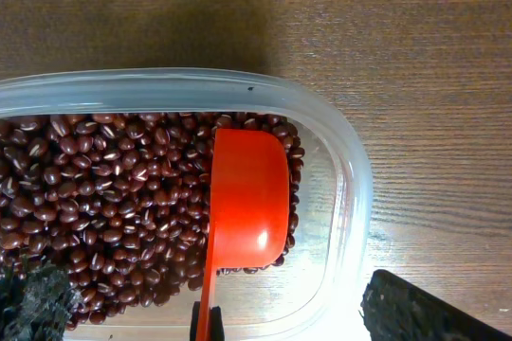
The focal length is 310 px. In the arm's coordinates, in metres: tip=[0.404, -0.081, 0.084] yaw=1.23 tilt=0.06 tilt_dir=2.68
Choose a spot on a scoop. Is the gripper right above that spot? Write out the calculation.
Scoop: pixel (248, 186)
Spot straight below the gripper: (221, 243)
Error right in the image ≈ 0.010 m
Error up in the image ≈ 0.020 m
Image right, in the arm's axes = (cos(yaw), sin(yaw)) = (cos(1.23), sin(1.23)) = (0.334, 0.942)
Image up, in the arm's axes = (-sin(yaw), cos(yaw)) = (-0.942, 0.334)
Move = error right × image right + error up × image up = 0.010 × (0.334, 0.942) + 0.020 × (-0.942, 0.334) = (-0.015, 0.016) m
New position = tip + move = (0.404, -0.081) + (-0.015, 0.016) = (0.389, -0.065) m
Length of the move = √((-0.015)² + 0.016²) = 0.022 m
Lined up (within 0.02 m)? 0.022 ≥ 0.02, so no
